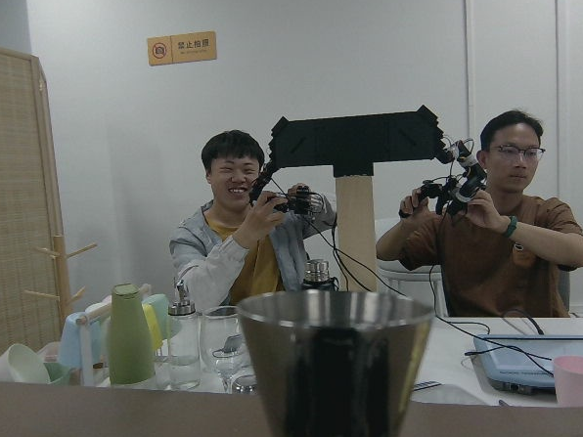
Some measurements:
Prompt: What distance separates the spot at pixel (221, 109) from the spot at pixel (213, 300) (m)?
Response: 1.532 metres or so.

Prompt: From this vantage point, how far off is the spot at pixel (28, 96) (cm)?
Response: Depth: 179.4 centimetres.

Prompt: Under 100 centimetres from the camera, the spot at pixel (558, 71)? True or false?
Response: false

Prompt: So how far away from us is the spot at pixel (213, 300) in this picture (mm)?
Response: Roughly 1286 millimetres from the viewpoint.

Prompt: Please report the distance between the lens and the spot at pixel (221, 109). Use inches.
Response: 100.5 inches, roughly.

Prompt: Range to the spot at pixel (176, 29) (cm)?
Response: I'd estimate 255.2 centimetres.

